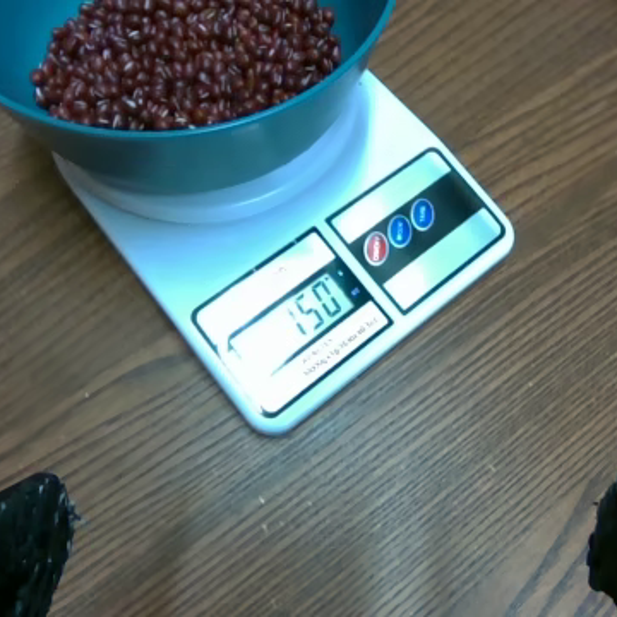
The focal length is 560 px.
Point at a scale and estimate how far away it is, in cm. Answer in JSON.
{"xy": [297, 266], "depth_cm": 24.2}
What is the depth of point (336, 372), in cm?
23.2
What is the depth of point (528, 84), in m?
0.31
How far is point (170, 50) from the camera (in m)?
0.24
